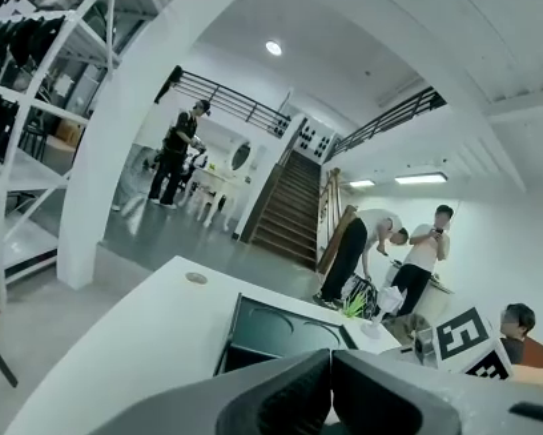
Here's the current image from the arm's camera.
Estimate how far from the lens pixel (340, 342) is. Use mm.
Roughly 319 millimeters.

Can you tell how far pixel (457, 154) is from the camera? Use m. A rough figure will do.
Roughly 2.05 meters.

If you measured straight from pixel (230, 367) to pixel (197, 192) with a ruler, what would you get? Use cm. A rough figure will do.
Roughly 393 centimeters.

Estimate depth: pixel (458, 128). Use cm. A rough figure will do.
Roughly 158 centimeters.

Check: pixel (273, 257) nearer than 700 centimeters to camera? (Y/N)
Y.

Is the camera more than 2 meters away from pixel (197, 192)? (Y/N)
Y.

